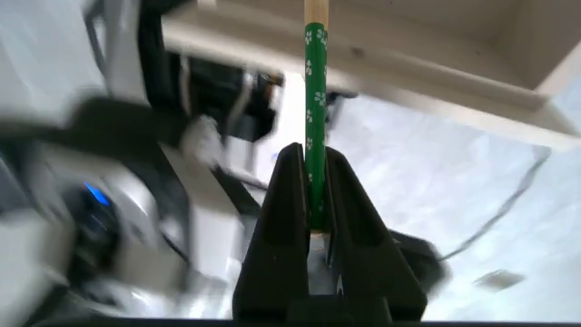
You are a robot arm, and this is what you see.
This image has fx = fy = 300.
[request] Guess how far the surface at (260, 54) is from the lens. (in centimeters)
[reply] 26.5 cm.
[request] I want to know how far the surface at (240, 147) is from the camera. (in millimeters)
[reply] 859 mm.
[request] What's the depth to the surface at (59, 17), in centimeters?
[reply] 86.3 cm.
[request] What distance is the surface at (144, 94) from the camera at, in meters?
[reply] 0.721 m.
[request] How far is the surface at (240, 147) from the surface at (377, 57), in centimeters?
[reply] 62.2 cm.
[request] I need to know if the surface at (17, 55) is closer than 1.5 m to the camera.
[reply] Yes.
